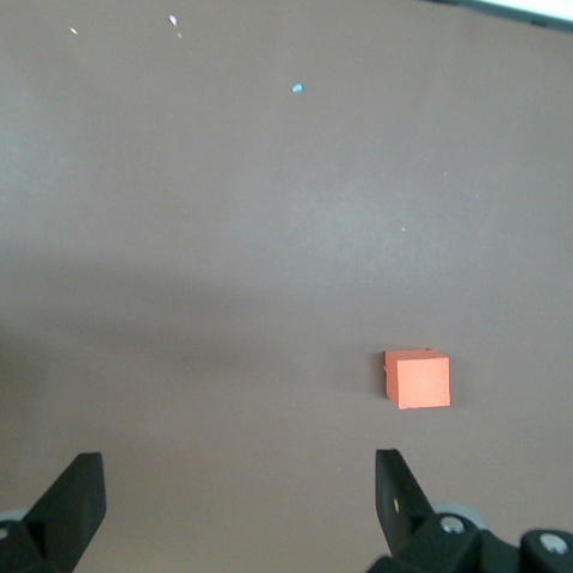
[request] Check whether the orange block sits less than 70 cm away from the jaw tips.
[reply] yes
